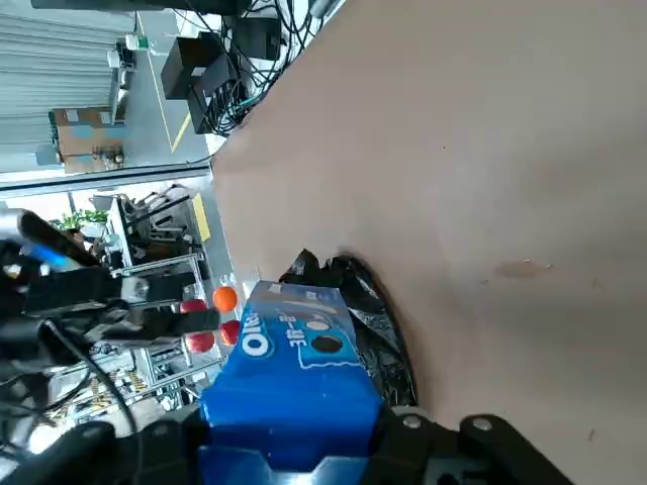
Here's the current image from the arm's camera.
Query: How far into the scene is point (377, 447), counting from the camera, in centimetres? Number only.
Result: 11.7
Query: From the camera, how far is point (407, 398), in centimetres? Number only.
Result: 67.2
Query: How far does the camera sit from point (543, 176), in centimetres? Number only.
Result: 44.5
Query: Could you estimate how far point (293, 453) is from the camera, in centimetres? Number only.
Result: 11.9
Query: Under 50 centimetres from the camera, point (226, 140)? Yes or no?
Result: no
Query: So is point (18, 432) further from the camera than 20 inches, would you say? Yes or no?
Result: no
